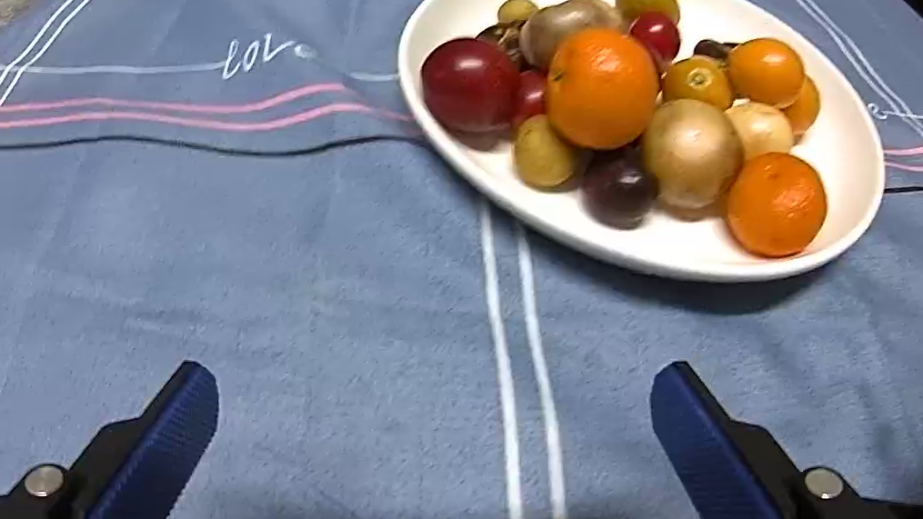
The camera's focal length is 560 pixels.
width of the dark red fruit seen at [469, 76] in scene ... 3.9 cm
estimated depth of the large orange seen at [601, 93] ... 19.0 cm
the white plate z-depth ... 23.7 cm
